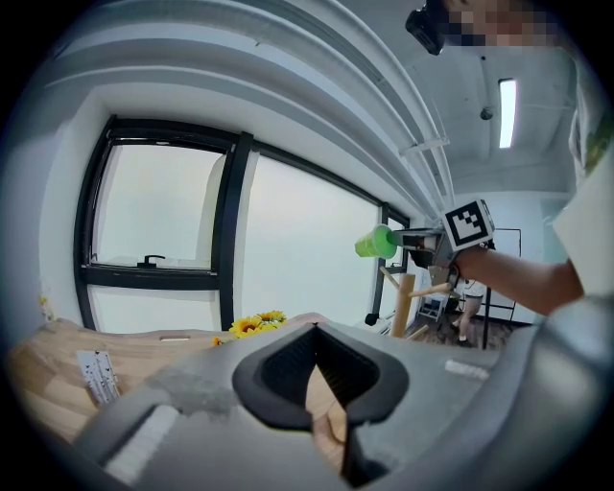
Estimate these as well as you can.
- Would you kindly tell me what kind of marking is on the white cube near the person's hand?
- A black-and-white square marker pattern
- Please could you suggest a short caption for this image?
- Gripper holding a green cup by a wooden stand
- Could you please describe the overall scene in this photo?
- A wide fisheye view shows a bright room with dark-framed windows, white walls and pipes along the ceiling. On the right, a person's arm extends toward a hand-held gripper that holds a green cup near a wooden stand with pegs. Yellow flowers and a wooden surface can be seen behind the gray gripper in the foreground.
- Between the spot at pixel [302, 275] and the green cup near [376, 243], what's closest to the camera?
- the green cup near [376, 243]
